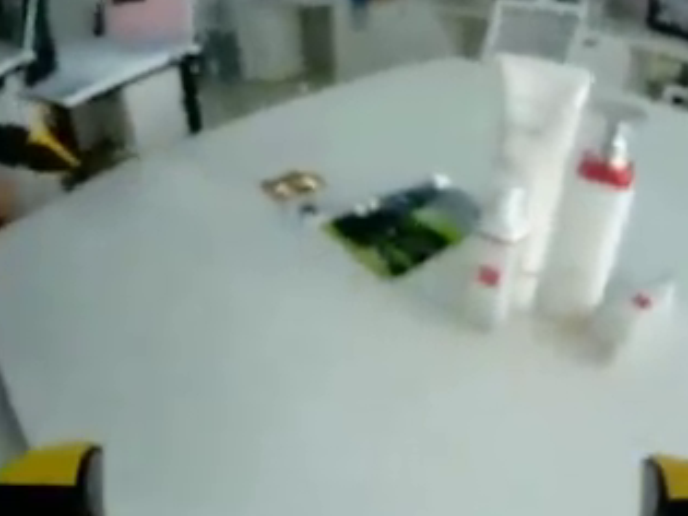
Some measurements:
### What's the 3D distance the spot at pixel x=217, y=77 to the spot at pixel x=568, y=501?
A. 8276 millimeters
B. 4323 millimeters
B.

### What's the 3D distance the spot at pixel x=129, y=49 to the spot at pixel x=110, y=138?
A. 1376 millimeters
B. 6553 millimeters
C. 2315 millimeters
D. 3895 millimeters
A.

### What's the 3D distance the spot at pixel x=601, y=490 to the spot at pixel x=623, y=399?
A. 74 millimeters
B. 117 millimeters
A.

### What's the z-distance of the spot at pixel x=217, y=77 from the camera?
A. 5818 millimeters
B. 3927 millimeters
B.

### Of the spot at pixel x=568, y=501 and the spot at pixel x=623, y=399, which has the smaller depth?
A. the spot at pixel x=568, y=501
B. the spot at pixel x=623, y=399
A.

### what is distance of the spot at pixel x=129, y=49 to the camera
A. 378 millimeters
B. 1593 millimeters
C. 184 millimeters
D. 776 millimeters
D.

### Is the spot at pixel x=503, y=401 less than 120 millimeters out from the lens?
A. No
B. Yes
A.

